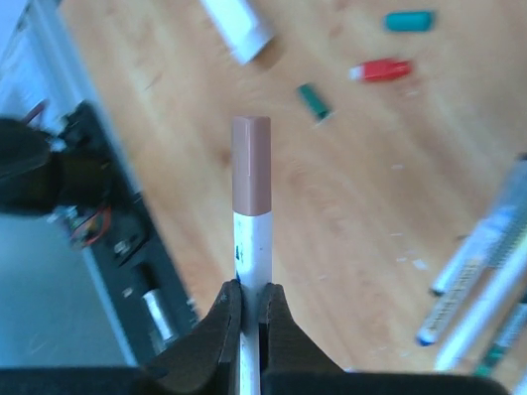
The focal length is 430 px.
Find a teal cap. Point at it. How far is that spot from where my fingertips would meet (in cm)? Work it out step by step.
Where the fingertips would meet: pixel (256, 292), depth: about 14.9 cm
Teal cap: pixel (402, 20), depth: about 28.7 cm
Ahead = object depth - fingertip depth = 28.7 - 14.9 = 13.8 cm
Right of the fingertips: about 9.3 cm
Down from the fingertips: about -16.5 cm
Distance = sqrt(ahead^2 + right^2 + down^2) = sqrt(13.8^2 + 9.3^2 + (-16.5)^2) = 23.4 cm
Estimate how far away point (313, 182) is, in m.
0.342
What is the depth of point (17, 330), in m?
0.642
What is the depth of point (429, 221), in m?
0.291
